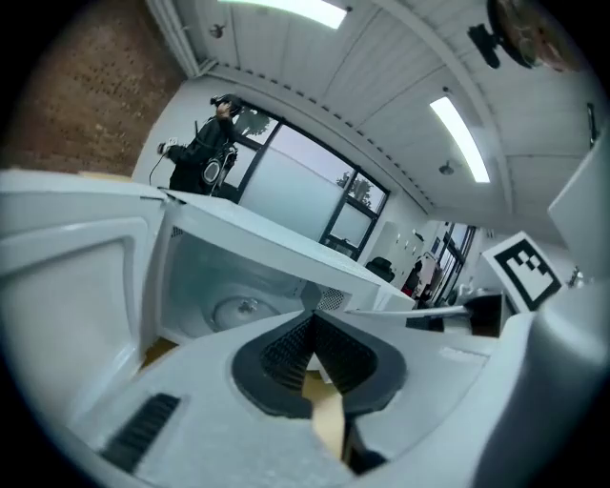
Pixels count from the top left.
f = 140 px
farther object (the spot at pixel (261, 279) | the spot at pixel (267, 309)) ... the spot at pixel (261, 279)
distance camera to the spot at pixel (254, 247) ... 158 mm
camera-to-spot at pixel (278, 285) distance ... 427 mm
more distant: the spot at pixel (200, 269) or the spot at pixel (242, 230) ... the spot at pixel (200, 269)
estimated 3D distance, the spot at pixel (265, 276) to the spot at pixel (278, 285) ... 49 mm
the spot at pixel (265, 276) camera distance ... 416 mm
